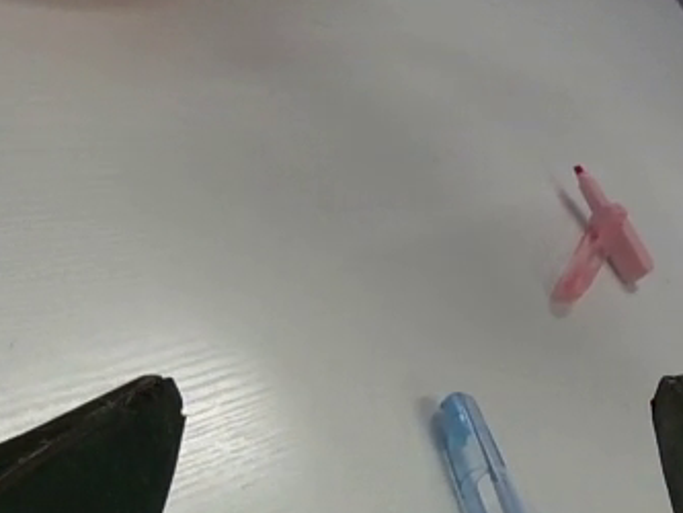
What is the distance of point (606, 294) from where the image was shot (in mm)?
460

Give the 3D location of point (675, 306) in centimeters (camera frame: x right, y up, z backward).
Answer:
(21.1, -3.1, -48.5)

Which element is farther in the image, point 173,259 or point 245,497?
point 173,259

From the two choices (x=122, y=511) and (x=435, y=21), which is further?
(x=435, y=21)

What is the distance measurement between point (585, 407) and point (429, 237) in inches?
4.73

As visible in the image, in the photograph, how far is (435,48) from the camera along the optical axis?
1.704ft

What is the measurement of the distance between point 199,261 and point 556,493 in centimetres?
19.3

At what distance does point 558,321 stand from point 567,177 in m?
0.121

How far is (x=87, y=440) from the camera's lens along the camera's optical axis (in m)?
0.117

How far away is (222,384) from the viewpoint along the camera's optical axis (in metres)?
0.320

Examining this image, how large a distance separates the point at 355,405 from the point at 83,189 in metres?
0.142

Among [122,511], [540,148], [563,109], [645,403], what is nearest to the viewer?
[122,511]

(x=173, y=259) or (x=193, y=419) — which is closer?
(x=193, y=419)

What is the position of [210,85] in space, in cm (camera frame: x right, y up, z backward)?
(-6.3, 8.3, -40.9)

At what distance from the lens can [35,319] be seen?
30.3 centimetres

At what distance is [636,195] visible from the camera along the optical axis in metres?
0.535

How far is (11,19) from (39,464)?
1.044ft

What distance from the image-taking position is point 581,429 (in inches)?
15.36

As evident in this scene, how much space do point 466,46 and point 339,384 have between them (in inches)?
11.36

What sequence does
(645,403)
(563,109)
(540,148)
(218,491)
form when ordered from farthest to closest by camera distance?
1. (563,109)
2. (540,148)
3. (645,403)
4. (218,491)

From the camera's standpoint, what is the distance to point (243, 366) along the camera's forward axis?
328 mm

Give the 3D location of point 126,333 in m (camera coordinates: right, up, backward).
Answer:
(-0.080, -0.030, -0.315)

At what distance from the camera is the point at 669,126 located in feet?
2.012
